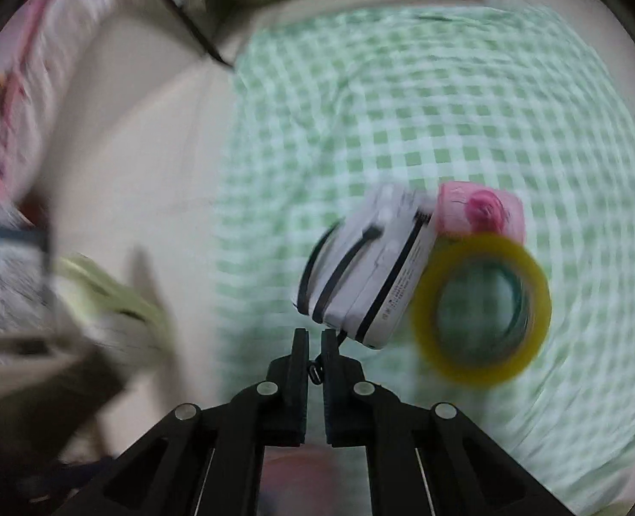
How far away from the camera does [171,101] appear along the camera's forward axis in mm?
392

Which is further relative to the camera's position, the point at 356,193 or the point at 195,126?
the point at 195,126

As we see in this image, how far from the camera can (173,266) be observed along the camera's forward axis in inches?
12.62

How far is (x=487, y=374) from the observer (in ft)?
0.442

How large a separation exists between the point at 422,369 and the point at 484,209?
0.432 feet

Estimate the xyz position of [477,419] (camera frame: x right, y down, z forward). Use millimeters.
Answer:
(135, 132, 159)

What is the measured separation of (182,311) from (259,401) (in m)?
0.285

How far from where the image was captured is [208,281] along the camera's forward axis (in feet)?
0.943

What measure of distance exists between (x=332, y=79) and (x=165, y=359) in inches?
15.93

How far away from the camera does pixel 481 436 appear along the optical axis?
0.049 metres

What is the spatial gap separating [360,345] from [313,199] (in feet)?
0.442

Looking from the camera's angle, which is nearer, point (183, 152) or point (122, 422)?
point (183, 152)

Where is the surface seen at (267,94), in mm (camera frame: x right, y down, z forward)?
(-60, -200, 273)

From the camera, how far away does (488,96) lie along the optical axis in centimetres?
17.5

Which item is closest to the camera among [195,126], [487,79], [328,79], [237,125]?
[487,79]

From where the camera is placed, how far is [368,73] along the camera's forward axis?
0.222 meters

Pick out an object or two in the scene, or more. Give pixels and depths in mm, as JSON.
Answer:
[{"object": "green checked cloth", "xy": [426, 112], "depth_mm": 200}, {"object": "yellow tape roll", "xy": [481, 309], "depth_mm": 172}]

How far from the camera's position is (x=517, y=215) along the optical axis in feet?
0.509
